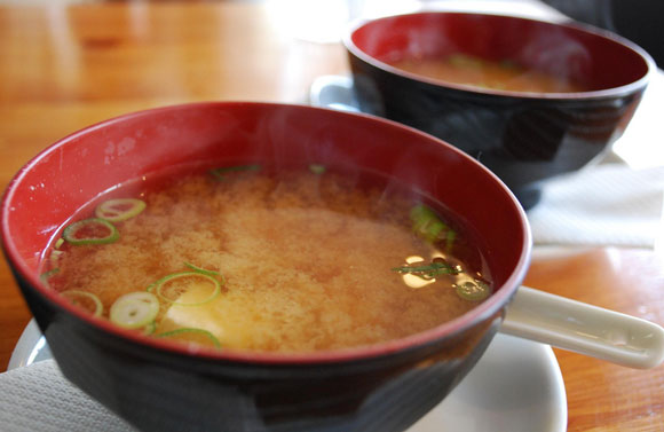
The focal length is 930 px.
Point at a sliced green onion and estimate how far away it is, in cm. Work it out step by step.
Position in the image: (179, 291)
Opposite edges: (148, 289), (220, 285)
Apparent size = sqrt((220 - 148)^2 + (289 - 285)^2) = 72 px
Actual size ≈ 1.7 cm
Distance from the camera = focal length * actual size / apparent size = 930 * 1.7 / 72 = 22.0 cm
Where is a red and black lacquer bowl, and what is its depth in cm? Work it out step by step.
Position in the image: (497, 112)
Opposite edges: (350, 62), (632, 112)
Apparent size = sqrt((632 - 350)^2 + (112 - 62)^2) = 286 px
Actual size ≈ 9.3 cm
Distance from the camera = focal length * actual size / apparent size = 930 * 9.3 / 286 = 30.2 cm
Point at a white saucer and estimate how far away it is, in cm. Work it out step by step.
Position in the image: (471, 408)
Opposite edges: (13, 353), (562, 399)
Apparent size = sqrt((562 - 13)^2 + (399 - 353)^2) = 551 px
Actual size ≈ 13.3 cm
Distance from the camera = focal length * actual size / apparent size = 930 * 13.3 / 551 = 22.4 cm
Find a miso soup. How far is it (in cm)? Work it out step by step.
Position in the image: (267, 258)
Opposite edges: (47, 251), (483, 265)
Apparent size = sqrt((483 - 47)^2 + (265 - 251)^2) = 436 px
Actual size ≈ 11.2 cm
Distance from the camera = focal length * actual size / apparent size = 930 * 11.2 / 436 = 23.9 cm
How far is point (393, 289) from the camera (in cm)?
23.1
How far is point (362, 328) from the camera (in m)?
0.216
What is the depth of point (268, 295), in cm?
22.5
